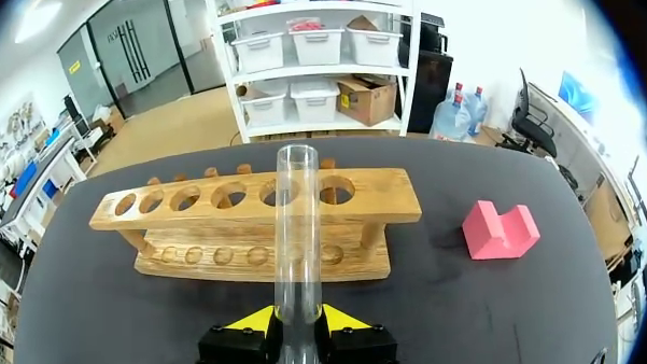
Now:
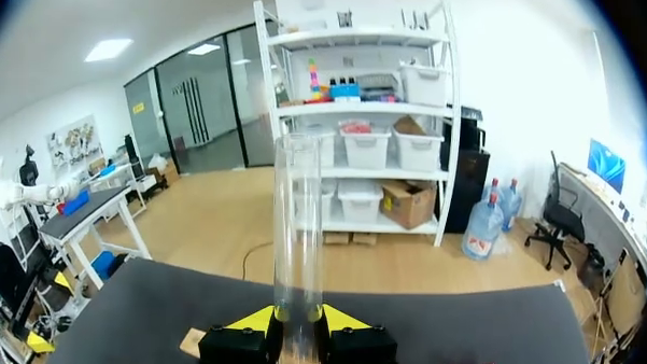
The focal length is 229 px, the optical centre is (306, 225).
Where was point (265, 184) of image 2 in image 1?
[212, 106]
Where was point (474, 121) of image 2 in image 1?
[435, 26]
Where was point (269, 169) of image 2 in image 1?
[217, 91]
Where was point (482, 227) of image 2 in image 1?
[449, 125]
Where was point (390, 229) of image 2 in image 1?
[349, 126]
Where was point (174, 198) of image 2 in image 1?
[123, 144]
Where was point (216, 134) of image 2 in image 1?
[159, 71]
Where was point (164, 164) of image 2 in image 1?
[107, 113]
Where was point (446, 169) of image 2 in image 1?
[406, 66]
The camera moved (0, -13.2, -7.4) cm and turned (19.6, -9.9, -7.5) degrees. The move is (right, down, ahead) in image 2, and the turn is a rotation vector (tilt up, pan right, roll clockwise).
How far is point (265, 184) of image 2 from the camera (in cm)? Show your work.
Same point in image 1: (212, 106)
Lens distortion: too large to triangulate
Depth ~ 288.1 cm
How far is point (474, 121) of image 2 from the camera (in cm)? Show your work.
Same point in image 1: (435, 26)
Lens distortion: too large to triangulate
Depth ~ 126.4 cm
